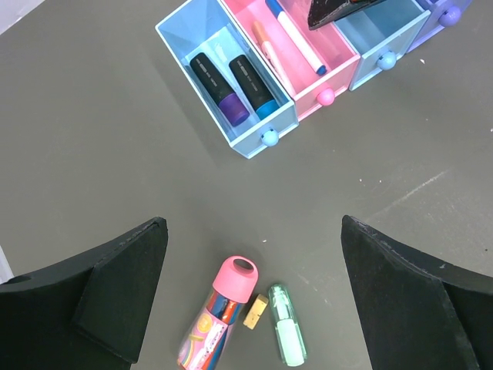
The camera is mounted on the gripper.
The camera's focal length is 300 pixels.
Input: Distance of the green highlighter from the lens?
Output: Approximately 319 millimetres.
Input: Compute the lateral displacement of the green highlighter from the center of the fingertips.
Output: Right 43 millimetres.
